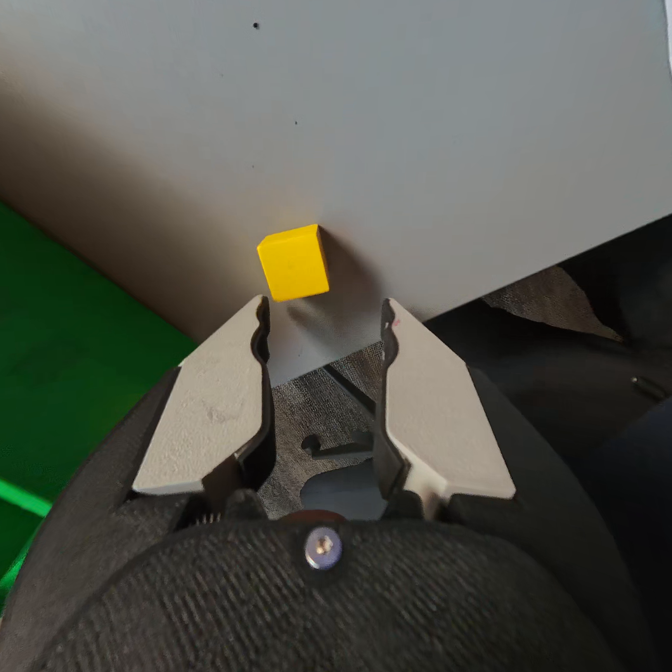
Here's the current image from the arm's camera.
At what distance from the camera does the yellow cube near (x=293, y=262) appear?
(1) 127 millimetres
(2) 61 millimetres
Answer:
1
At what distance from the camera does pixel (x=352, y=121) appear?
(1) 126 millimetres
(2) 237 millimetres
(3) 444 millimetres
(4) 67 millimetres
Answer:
1
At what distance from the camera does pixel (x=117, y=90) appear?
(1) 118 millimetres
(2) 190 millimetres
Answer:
1
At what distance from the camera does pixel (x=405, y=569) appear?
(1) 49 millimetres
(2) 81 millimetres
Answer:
1
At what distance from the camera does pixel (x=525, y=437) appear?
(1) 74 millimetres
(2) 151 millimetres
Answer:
1
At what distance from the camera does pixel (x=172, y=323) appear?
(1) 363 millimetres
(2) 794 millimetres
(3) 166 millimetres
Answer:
3
